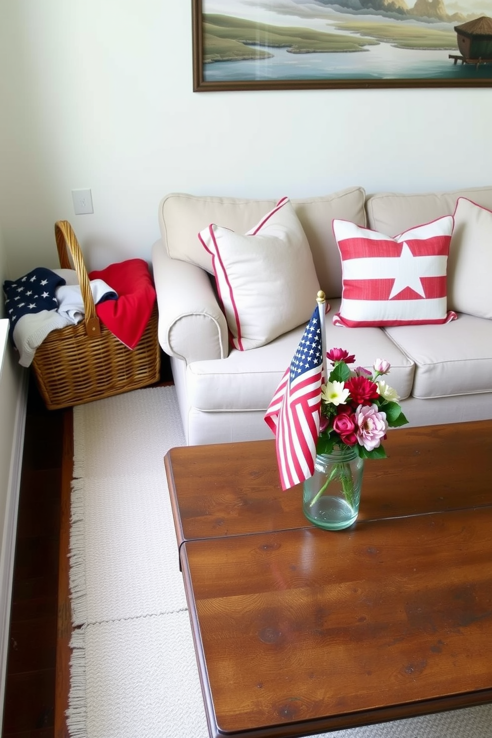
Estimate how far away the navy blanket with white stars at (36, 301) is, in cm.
238.1
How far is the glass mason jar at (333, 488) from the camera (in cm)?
135.6
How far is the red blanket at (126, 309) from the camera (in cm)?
239.8
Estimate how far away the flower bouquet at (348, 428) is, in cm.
125.5
